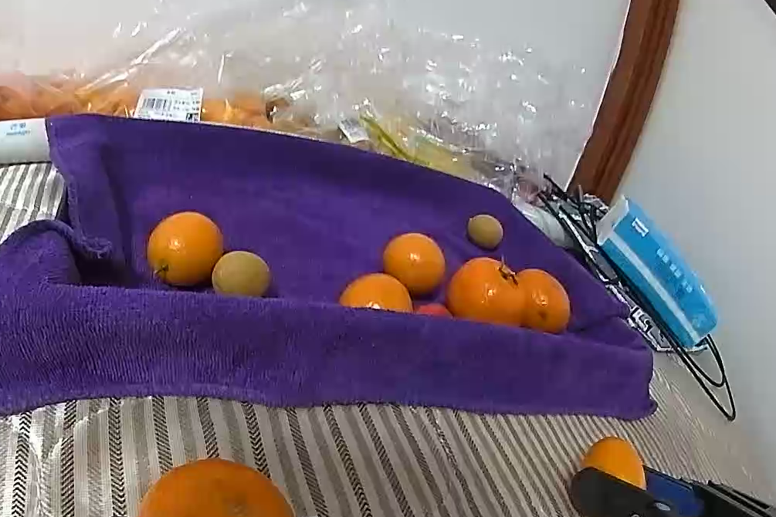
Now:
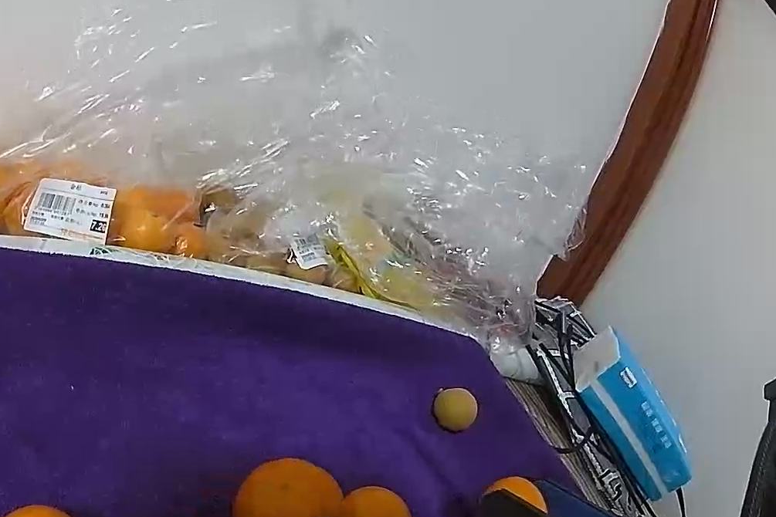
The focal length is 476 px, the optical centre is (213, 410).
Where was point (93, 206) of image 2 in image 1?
[186, 104]
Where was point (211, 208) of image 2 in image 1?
[274, 110]
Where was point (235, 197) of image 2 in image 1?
[291, 100]
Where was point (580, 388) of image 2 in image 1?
[601, 242]
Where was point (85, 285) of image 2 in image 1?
[193, 138]
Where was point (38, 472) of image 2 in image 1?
hidden
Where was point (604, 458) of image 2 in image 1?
[631, 300]
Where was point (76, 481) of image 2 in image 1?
hidden
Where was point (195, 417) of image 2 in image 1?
[284, 213]
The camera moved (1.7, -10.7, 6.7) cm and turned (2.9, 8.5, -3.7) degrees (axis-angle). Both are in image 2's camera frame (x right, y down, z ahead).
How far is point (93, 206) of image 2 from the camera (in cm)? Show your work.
In image 1: (186, 104)
Lens distortion: too large to triangulate
Depth ≈ 26.2 cm
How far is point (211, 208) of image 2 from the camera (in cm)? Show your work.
In image 1: (274, 110)
Lens distortion: too large to triangulate
Depth ≈ 30.6 cm
